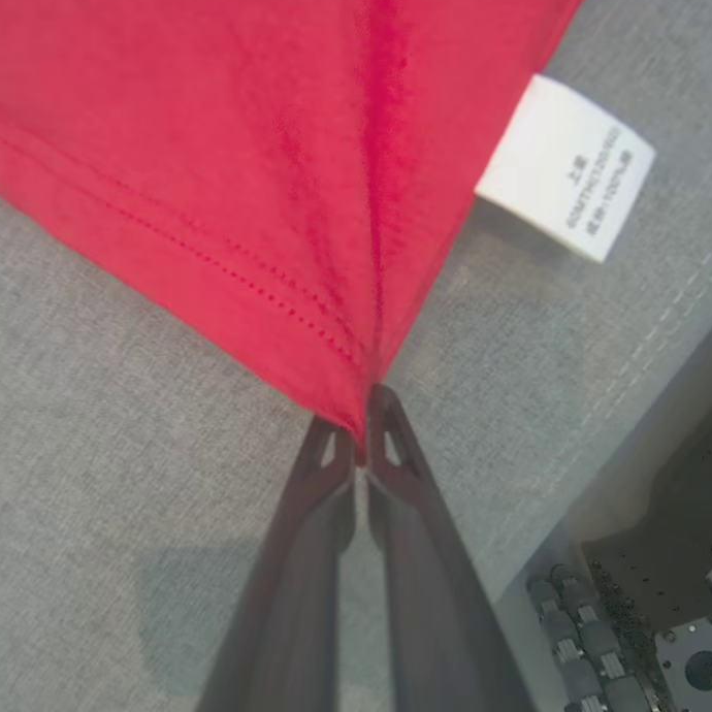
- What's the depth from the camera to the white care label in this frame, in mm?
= 101
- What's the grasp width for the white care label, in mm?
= 29
